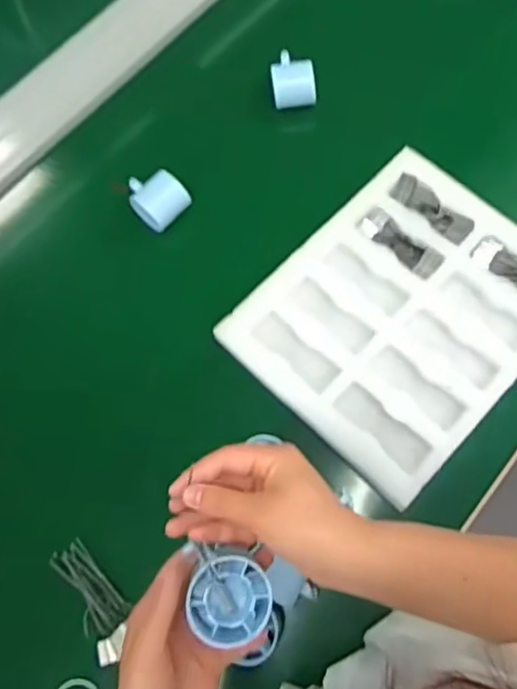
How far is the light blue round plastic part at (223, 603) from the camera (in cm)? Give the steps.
Edge pixels: (228, 547), (228, 650)
Actual size ≈ 6.5 cm
Size in the image = 650 - 547 = 103 px
Focal length ≈ 630 px
Distance from the camera = focal length × actual size / size in the image = 630 × 6.5 / 103 = 39.8 cm
